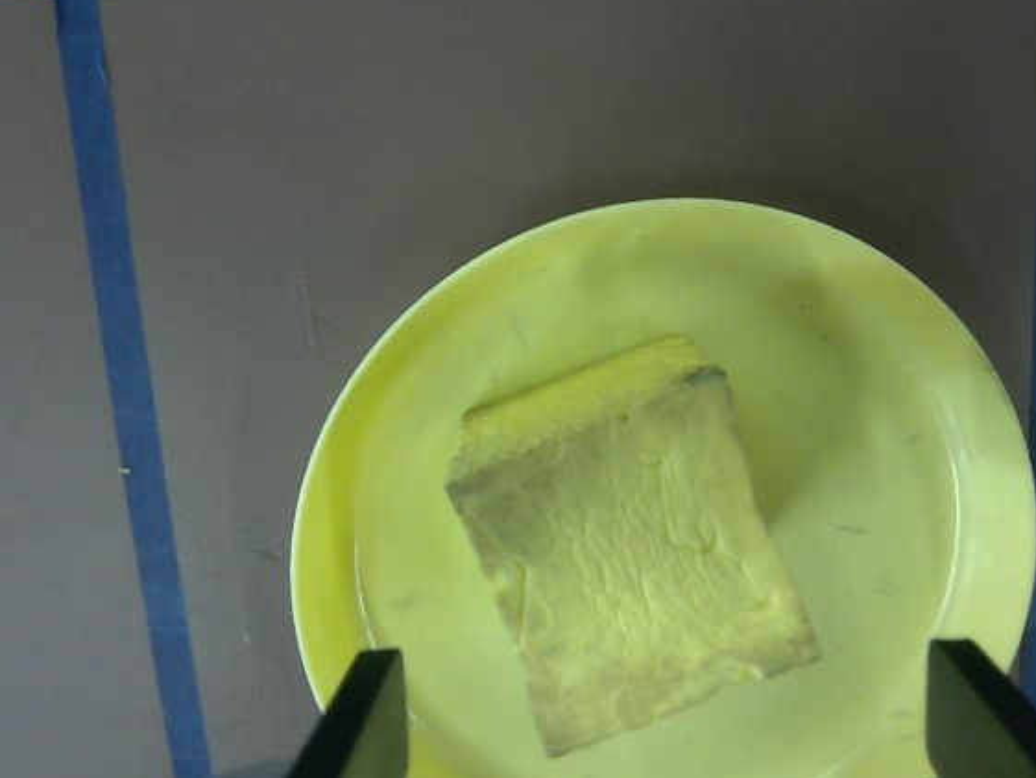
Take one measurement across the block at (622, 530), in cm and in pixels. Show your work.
Actual span: about 7.8 cm
Endpoints: (565, 377), (690, 707)
Span in the image = sqrt((690 - 565)^2 + (707 - 377)^2) = 353 px
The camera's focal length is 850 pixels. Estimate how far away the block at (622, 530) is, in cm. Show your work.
Distance = focal length * actual span / span in the image = 850 * 7.8 / 353 = 18.8 cm
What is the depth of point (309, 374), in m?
0.212
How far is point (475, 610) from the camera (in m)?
0.224
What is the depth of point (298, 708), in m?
0.228
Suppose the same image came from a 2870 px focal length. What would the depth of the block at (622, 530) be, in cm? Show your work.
Distance = focal length * actual span / span in the image = 2870 * 7.8 / 353 = 63.4 cm
